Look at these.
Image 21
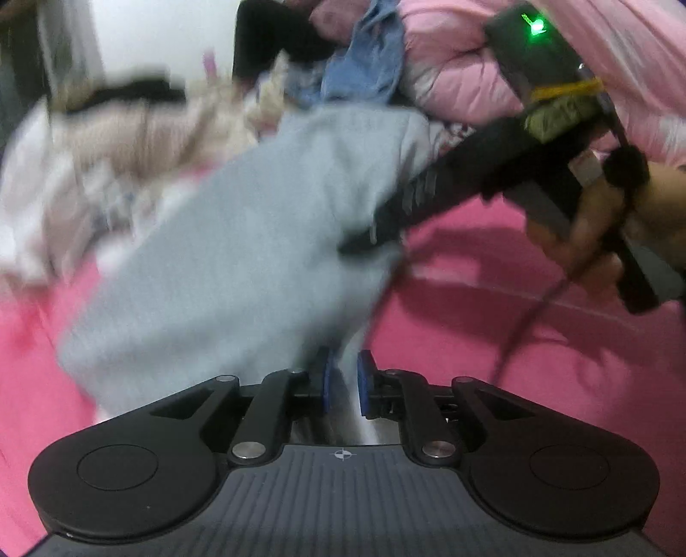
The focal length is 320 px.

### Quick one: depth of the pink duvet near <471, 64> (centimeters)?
38.1

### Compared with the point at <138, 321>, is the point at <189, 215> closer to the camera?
no

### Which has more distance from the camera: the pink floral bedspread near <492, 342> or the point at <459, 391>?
pink floral bedspread near <492, 342>

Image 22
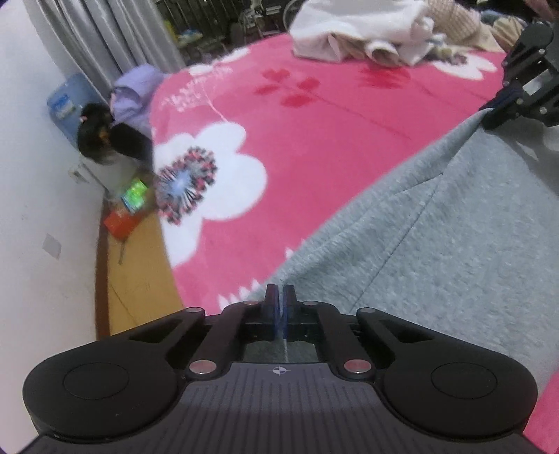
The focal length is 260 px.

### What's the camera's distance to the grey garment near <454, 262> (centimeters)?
14.4

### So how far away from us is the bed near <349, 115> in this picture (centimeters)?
31.0

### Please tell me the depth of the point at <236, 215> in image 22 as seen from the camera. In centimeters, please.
27.1

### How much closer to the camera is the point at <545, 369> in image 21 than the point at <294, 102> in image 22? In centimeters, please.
21.0

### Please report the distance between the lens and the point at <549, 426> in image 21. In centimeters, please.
6.1

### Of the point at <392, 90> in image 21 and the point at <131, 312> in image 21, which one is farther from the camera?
point at <392, 90> in image 21

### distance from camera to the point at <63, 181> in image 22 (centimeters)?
90.8

